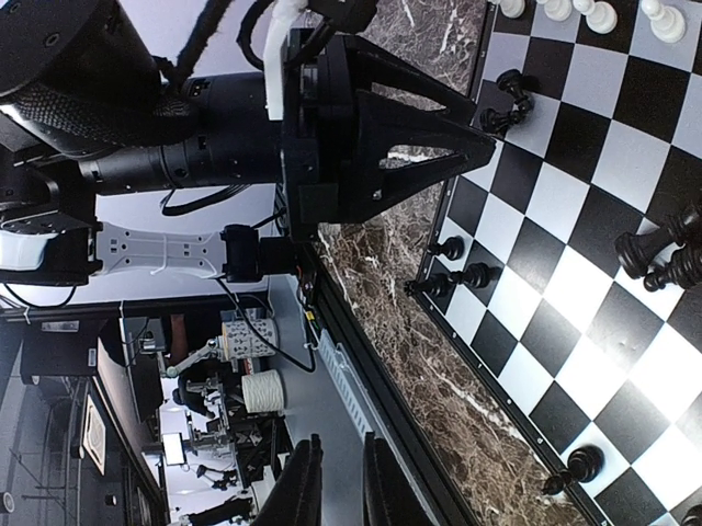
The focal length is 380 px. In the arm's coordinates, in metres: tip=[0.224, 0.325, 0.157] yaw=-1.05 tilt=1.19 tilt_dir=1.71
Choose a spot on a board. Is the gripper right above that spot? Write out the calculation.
Board: pixel (588, 358)
Spot straight below the gripper: (597, 362)
Offset right in the image ≈ -0.004 m
Offset up in the image ≈ 0.000 m
Image right, in the arm's axes = (cos(yaw), sin(yaw)) = (cos(-1.05), sin(-1.05)) = (0.498, -0.867)
Image up, in the arm's axes = (-sin(yaw), cos(yaw)) = (0.867, 0.498)
Move = offset right × image right + offset up × image up = -0.004 × (0.498, -0.867) + 0.000 × (0.867, 0.498) = (-0.002, 0.003) m
New position = tip + move = (0.224, 0.325) + (-0.002, 0.003) = (0.222, 0.328) m
Length of the move = √((-0.002)² + 0.003²) = 0.004 m
Lined up (within 0.02 m)? 0.004 < 0.02, so yes
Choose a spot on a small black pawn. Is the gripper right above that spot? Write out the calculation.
Small black pawn: pixel (586, 460)
Spot straight below the gripper: (597, 362)
Offset right in the image ≈ 0.010 m, after correcting for the viewing angle (in raw pixels, the point is left of the landing spot)
Offset up in the image ≈ -0.049 m
Image right, in the arm's axes = (cos(yaw), sin(yaw)) = (cos(-1.05), sin(-1.05)) = (0.498, -0.867)
Image up, in the arm's axes = (-sin(yaw), cos(yaw)) = (0.867, 0.498)
Move = offset right × image right + offset up × image up = 0.010 × (0.498, -0.867) + (-0.049) × (0.867, 0.498) = (-0.038, -0.033) m
New position = tip + move = (0.224, 0.325) + (-0.038, -0.033) = (0.186, 0.292) m
Length of the move = √((-0.038)² + (-0.033)²) = 0.050 m
Lined up (within 0.02 m)? 0.050 ≥ 0.02, so no
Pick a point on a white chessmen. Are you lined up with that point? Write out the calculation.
White chessmen: pixel (600, 15)
Spot straight below the gripper: (597, 362)
Offset right in the image ≈ 0.015 m
Offset up in the image ≈ 0.159 m
Image right, in the arm's axes = (cos(yaw), sin(yaw)) = (cos(-1.05), sin(-1.05)) = (0.498, -0.867)
Image up, in the arm's axes = (-sin(yaw), cos(yaw)) = (0.867, 0.498)
Move = offset right × image right + offset up × image up = 0.015 × (0.498, -0.867) + 0.159 × (0.867, 0.498) = (0.145, 0.066) m
New position = tip + move = (0.224, 0.325) + (0.145, 0.066) = (0.369, 0.391) m
Length of the move = √(0.145² + 0.066²) = 0.159 m
Lined up (within 0.02 m)? 0.159 ≥ 0.02, so no
